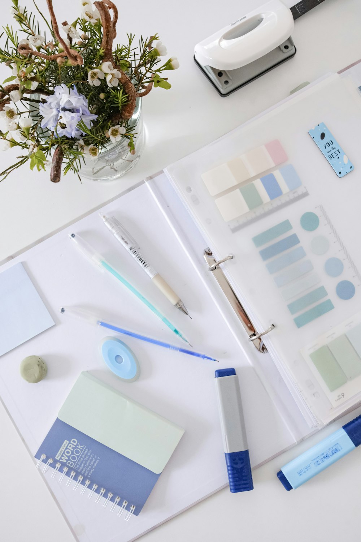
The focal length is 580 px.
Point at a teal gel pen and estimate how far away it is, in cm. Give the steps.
Location: (121, 279)
Edge pixels: (70, 233), (190, 345)
Apparent span = √((190 − 70)² + (345 − 233)²) = 164 px
Real span ≈ 16.0 cm
Distance = focal length × real span / apparent span = 580 × 16.0 / 164 = 56.6 cm
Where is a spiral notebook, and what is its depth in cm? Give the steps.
Location: (108, 446)
Edge pixels: (60, 410), (156, 481)
Apparent span = √((156 − 60)² + (481 − 410)²) = 119 px
Real span ≈ 11.5 cm
Distance = focal length × real span / apparent span = 580 × 11.5 / 119 = 56.1 cm
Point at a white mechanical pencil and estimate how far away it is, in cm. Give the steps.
Location: (142, 261)
Edge pixels: (101, 214), (190, 317)
Apparent span = √((190 − 101)² + (317 − 214)²) = 136 px
Real span ≈ 13.2 cm
Distance = focal length × real span / apparent span = 580 × 13.2 / 136 = 56.3 cm
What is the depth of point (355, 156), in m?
0.552
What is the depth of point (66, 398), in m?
0.564
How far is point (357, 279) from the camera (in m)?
0.546
